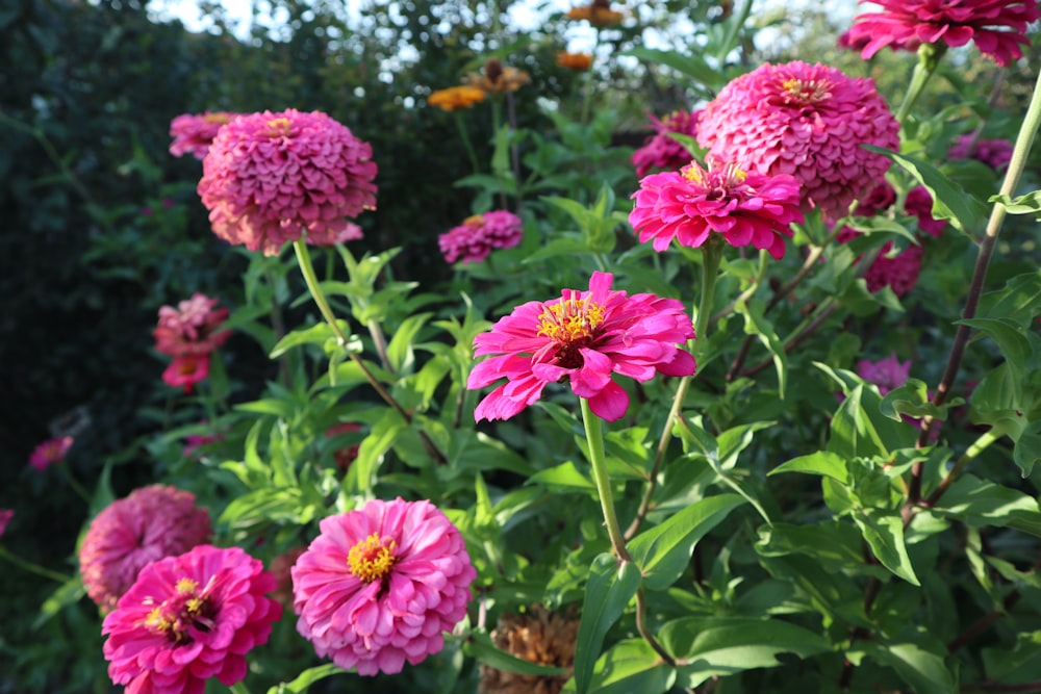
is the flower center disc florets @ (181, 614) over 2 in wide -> No.
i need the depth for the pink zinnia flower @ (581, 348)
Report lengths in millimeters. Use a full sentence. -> In camera coordinates, the pink zinnia flower @ (581, 348) has a depth of 288 mm.
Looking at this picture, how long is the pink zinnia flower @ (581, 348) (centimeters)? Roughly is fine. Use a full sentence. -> Taking its longest dimension, the pink zinnia flower @ (581, 348) measures about 7 cm.
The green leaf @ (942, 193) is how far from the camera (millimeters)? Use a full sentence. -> Measured from the camera, the green leaf @ (942, 193) is 337 mm away.
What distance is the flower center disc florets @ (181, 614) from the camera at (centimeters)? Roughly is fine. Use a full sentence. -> From the viewpoint of this photo, the flower center disc florets @ (181, 614) is 36 cm away.
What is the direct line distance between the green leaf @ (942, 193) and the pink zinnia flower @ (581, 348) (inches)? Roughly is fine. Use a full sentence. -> distance from the green leaf @ (942, 193) to the pink zinnia flower @ (581, 348) is roughly 6 in
